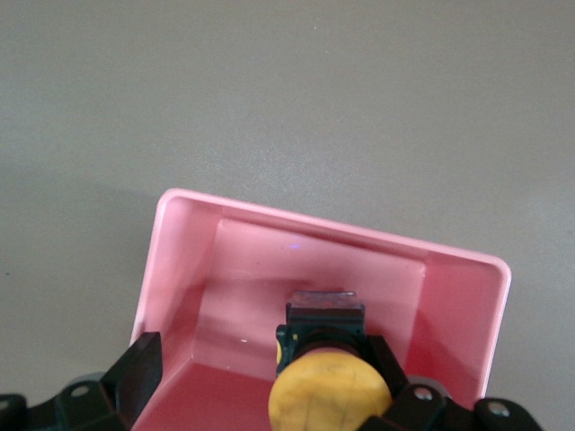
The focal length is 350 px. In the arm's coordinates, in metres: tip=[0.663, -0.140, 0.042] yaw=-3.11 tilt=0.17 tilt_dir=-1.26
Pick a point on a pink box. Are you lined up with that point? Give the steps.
Pink box: pixel (228, 260)
Spot straight below the gripper: (274, 319)
Gap right in the picture: about -0.028 m
Gap up in the picture: about 0.036 m
Picture right, in the arm's axes = (cos(yaw), sin(yaw)) = (cos(-3.11), sin(-3.11)) = (-1.000, -0.032)
Picture up, in the arm's axes = (-sin(yaw), cos(yaw)) = (0.032, -1.000)
Move = gap right * picture right + gap up * picture up = -0.028 * (-1.000, -0.032) + 0.036 * (0.032, -1.000) = (0.029, -0.035) m
Target = tip + move = (0.663, -0.140) + (0.029, -0.035) = (0.692, -0.175) m
Length of the move = sqrt(0.029^2 + (-0.035)^2) = 0.045 m
Lined up (within 0.02 m)? 0.045 >= 0.02, so no
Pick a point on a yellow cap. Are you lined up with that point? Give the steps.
Yellow cap: pixel (328, 391)
Spot straight below the gripper: (274, 319)
Gap right in the picture: about 0.025 m
Gap up in the picture: about 0.000 m
Picture right, in the arm's axes = (cos(yaw), sin(yaw)) = (cos(-3.11), sin(-3.11)) = (-1.000, -0.032)
Picture up, in the arm's axes = (-sin(yaw), cos(yaw)) = (0.032, -1.000)
Move = gap right * picture right + gap up * picture up = 0.025 * (-1.000, -0.032) + 0.000 * (0.032, -1.000) = (-0.025, -0.001) m
Target = tip + move = (0.663, -0.140) + (-0.025, -0.001) = (0.638, -0.141) m
Length of the move = sqrt((-0.025)^2 + (-0.001)^2) = 0.025 m
Lined up (within 0.02 m)? 0.025 >= 0.02, so no
